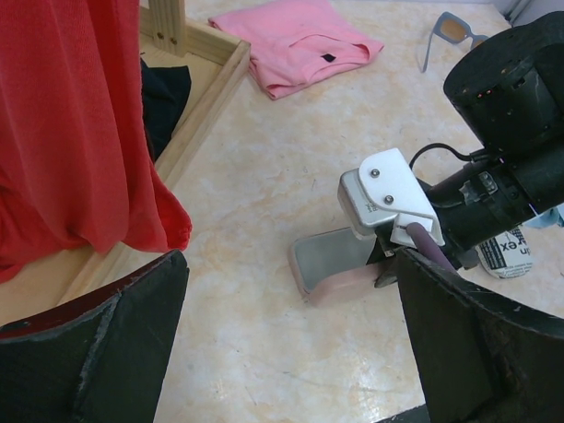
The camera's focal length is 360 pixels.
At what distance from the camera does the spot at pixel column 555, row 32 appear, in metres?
0.183
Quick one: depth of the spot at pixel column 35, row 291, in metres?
0.360
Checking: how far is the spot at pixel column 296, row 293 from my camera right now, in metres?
0.410
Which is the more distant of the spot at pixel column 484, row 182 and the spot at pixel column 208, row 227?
spot at pixel column 208, row 227
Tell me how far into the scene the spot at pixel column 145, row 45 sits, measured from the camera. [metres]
0.544
